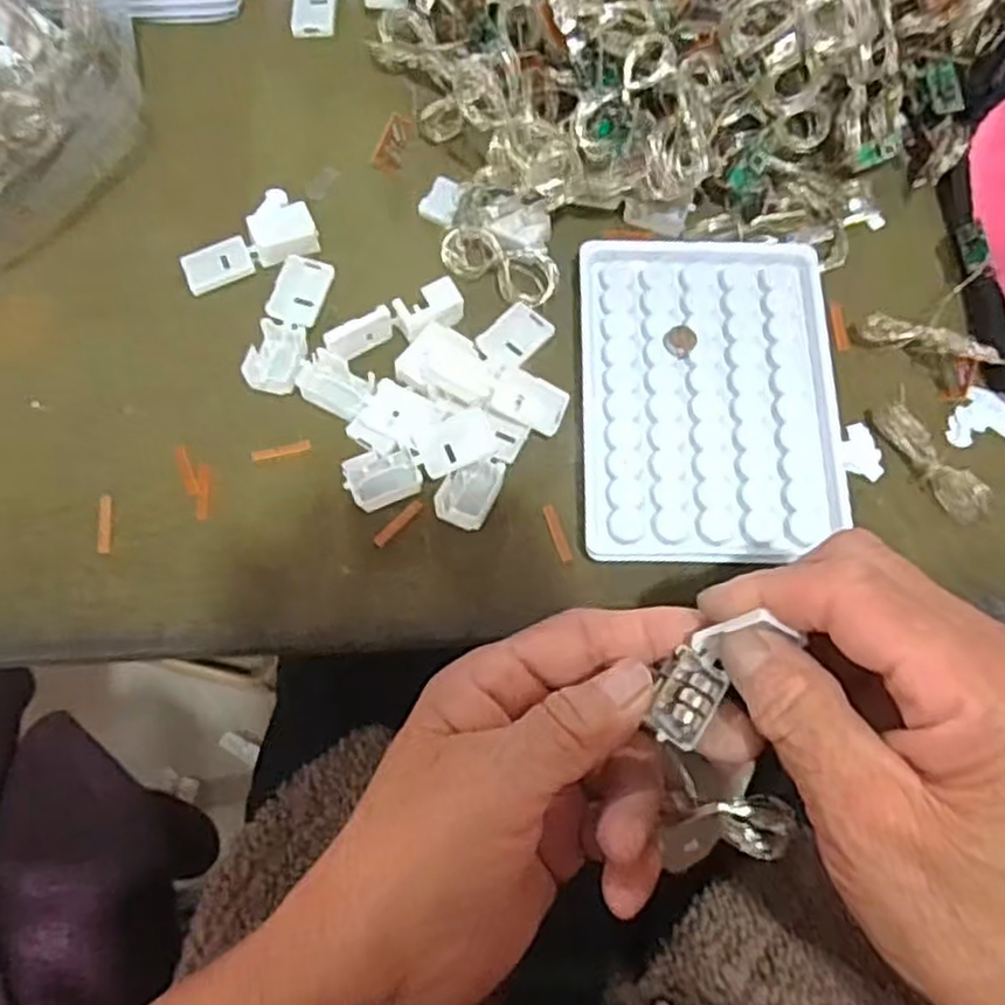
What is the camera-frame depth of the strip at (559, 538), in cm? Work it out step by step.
Edge pixels: (546, 505), (569, 563)
Real size across the line of sight ≈ 2.3 cm
Size in pixels = √((569 - 546)² + (563 - 505)²) = 62 px
Focal length ≈ 840 px
Distance = focal length × real size / size in pixels = 840 × 2.3 / 62 = 31.2 cm
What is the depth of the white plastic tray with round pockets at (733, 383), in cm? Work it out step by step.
Edge pixels: (714, 241), (714, 564)
Real size across the line of sight ≈ 12.2 cm
Size in pixels = 564 - 241 = 323 px
Distance = focal length × real size / size in pixels = 840 × 12.2 / 323 = 31.7 cm
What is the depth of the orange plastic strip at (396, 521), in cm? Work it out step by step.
Edge pixels: (374, 546), (422, 500)
Real size across the line of sight ≈ 2.4 cm
Size in pixels = √((422 - 374)² + (546 - 500)²) = 66 px
Distance = focal length × real size / size in pixels = 840 × 2.4 / 66 = 30.5 cm
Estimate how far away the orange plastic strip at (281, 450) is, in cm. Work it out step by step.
Edge pixels: (252, 459), (311, 445)
Real size across the line of sight ≈ 2.3 cm
Size in pixels = √((311 - 252)² + (459 - 445)²) = 61 px
Distance = focal length × real size / size in pixels = 840 × 2.3 / 61 = 31.7 cm
